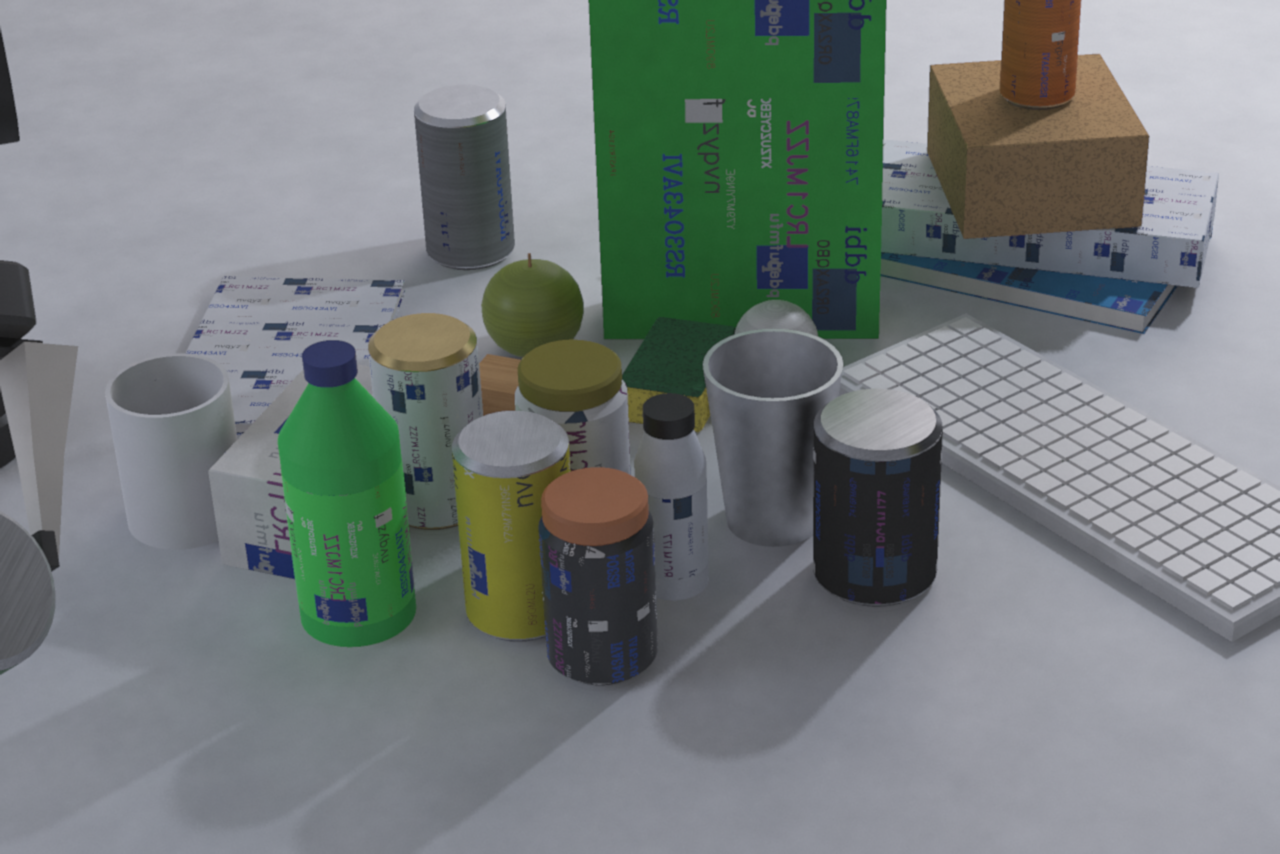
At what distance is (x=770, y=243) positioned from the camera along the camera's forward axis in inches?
66.22

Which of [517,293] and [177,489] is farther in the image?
[517,293]

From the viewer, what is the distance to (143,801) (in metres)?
1.334

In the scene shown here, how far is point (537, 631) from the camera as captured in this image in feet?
4.708

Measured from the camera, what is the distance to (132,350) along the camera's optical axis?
173.8 cm

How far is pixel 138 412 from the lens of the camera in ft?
5.079

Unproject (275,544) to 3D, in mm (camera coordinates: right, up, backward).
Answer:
(-219, -71, -1490)

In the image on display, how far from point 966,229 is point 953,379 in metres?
0.135

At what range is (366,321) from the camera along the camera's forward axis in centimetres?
174.3

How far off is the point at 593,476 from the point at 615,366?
92mm

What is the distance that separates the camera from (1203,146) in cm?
195.3

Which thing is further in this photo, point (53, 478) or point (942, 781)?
point (942, 781)

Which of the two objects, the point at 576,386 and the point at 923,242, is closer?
the point at 576,386

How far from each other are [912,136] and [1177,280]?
0.323 m

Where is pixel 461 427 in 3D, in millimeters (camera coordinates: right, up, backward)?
(-108, 0, -1505)

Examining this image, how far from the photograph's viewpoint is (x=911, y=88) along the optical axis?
2.060 meters

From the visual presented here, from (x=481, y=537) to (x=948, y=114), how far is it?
539mm
